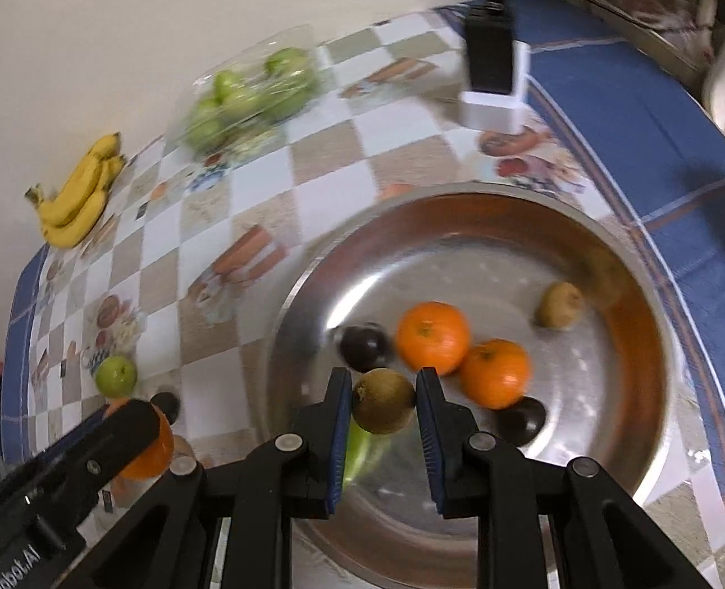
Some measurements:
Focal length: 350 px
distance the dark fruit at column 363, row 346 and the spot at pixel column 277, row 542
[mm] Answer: 140 millimetres
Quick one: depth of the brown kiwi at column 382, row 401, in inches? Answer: 4.5 inches
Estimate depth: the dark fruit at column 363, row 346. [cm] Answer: 18.8 centimetres
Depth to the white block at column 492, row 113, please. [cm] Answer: 22.2 centimetres
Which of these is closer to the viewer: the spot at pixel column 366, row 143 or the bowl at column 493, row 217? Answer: the bowl at column 493, row 217
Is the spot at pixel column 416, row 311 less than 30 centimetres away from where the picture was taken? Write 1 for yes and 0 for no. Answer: 1
